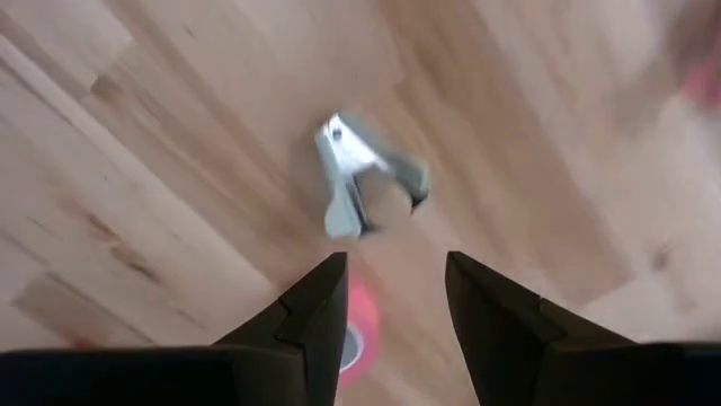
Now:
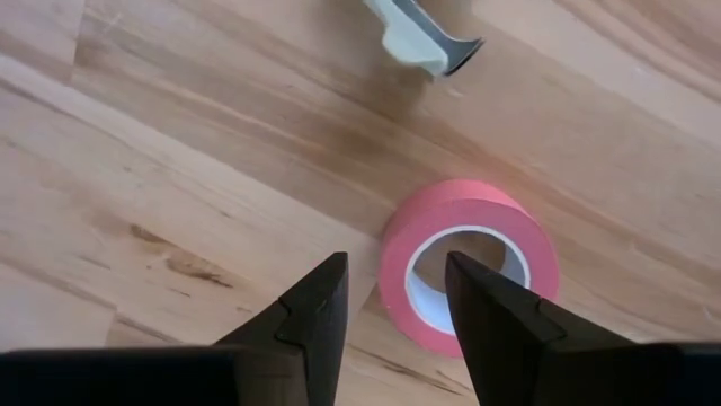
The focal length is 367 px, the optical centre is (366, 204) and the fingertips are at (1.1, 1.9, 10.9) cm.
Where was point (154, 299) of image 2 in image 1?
[88, 270]
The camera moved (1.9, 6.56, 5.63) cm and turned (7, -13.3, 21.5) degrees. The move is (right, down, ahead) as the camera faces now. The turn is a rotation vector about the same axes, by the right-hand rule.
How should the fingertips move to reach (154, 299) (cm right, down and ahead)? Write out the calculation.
Same point in image 1: (88, 270)
Lens distortion: small
Without the rotation = (88, 270) rotated by (-7, 13.3, -21.5) degrees = (239, 381)
Disparity in x = 239 - 154 = 85 px
Pixels from centre = 239 - 366 = -127 px
Depth = (focal length * move right - pixels from centre * move ahead) / disparity = (367 * 1.9 - (-127) * 5.63) / 85 = (697.3 - (-715.01)) / 85 = 1412.31 / 85 = 16.6 cm
Right of the camera ~ -9.7 cm
Down from the camera ~ 4.4 cm
Offset = (right, down, depth) - fingertips = (-9.7, 4.4, 16.6) - (1.1, 1.9, 10.9) = (-10.8, 2.5, 5.7) cm
Between the fingers? no
